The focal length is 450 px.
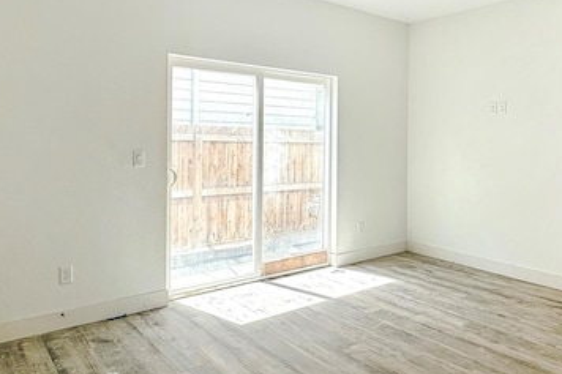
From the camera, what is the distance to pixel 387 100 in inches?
216

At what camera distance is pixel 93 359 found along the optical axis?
2.95 meters

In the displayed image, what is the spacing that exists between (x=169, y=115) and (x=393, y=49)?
3070 mm

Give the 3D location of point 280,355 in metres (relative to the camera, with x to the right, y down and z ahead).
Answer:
(0.00, 1.11, 2.97)

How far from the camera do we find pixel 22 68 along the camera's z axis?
322 centimetres

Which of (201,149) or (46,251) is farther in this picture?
(201,149)

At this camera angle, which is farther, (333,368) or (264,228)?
(264,228)

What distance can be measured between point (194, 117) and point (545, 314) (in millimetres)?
3415

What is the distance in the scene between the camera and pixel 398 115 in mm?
5623

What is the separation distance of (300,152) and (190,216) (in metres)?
1.45

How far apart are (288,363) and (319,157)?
2711 millimetres

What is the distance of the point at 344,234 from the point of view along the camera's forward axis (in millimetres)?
5161

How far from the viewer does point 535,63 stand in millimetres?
4371

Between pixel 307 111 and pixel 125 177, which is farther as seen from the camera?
pixel 307 111

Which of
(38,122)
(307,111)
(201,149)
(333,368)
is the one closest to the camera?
(333,368)

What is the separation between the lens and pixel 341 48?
4.99 m

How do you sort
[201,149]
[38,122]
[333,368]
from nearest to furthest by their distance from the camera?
1. [333,368]
2. [38,122]
3. [201,149]

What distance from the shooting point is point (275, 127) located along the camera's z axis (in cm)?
467

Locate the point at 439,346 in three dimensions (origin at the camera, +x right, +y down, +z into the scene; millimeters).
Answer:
(1101, 1101, 3063)

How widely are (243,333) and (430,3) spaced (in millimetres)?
3869

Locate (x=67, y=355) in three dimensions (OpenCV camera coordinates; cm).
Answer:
(-138, 109, 300)

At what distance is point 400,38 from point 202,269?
145 inches

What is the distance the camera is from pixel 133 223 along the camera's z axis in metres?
3.71
